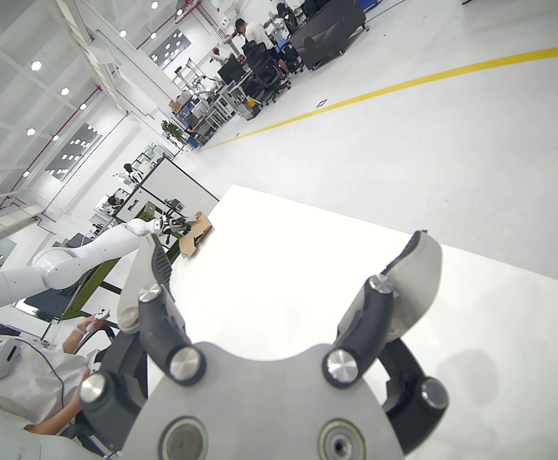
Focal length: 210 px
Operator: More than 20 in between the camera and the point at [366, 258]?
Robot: No
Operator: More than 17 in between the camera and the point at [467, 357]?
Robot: No
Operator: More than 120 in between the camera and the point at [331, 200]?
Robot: No
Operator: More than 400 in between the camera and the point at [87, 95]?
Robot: No
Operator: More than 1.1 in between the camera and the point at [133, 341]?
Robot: Yes
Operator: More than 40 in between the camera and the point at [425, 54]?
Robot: Yes
